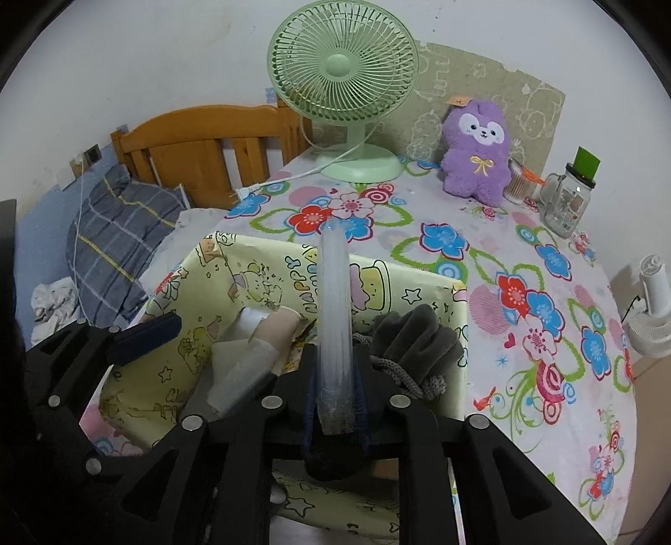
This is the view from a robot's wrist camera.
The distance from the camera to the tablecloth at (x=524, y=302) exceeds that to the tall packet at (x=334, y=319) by 14.7cm.
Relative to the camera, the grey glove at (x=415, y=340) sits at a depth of 11.8cm.
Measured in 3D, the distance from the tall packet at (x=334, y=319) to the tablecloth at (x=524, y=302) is 28.3cm.
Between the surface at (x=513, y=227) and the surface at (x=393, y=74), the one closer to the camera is the surface at (x=393, y=74).
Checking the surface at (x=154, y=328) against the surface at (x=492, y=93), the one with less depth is the surface at (x=154, y=328).
